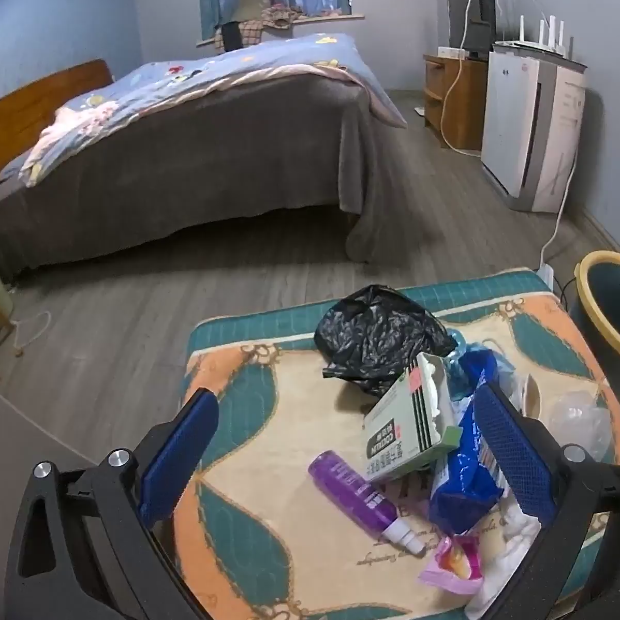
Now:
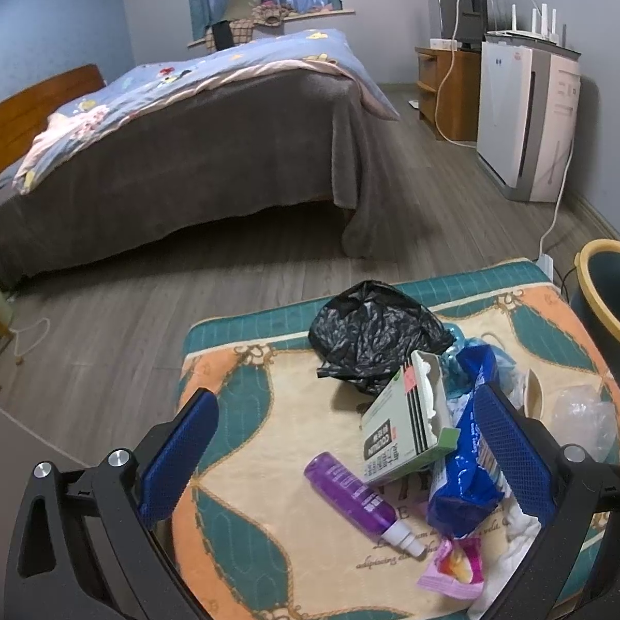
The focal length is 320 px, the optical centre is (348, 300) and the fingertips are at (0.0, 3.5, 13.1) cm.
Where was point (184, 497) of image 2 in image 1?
[186, 493]
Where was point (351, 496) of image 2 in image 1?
[353, 493]
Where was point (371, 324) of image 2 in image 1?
[376, 327]
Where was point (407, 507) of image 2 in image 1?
[407, 505]
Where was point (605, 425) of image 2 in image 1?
[600, 430]
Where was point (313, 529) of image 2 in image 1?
[314, 526]
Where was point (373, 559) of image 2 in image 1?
[374, 556]
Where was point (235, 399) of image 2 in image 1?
[240, 397]
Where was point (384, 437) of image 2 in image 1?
[388, 436]
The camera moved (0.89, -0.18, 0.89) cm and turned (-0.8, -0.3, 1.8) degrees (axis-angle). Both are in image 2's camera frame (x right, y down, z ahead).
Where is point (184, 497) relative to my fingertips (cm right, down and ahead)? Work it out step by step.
Match in image 1: (186, 493)
Lens distortion: too large to triangulate
Estimated depth ≈ 24.6 cm
Right of the camera ≈ -16.6 cm
Down from the camera ≈ 20.0 cm
From the fingertips = (right, down, depth) − fingertips = (-16.6, 20.0, 24.6) − (0.0, 3.5, 13.1) = (-16.6, 16.5, 11.5) cm
If I closed now, would that point be between the fingertips? no
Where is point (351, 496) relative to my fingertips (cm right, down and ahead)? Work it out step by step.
Match in image 1: (353, 493)
Lens distortion: too large to triangulate
Estimated depth ≈ 22.8 cm
Right of the camera ≈ 0.2 cm
Down from the camera ≈ 16.2 cm
From the fingertips = (right, down, depth) − fingertips = (0.2, 16.2, 22.8) − (0.0, 3.5, 13.1) = (0.2, 12.7, 9.7) cm
If I closed now, would that point be between the fingertips? no
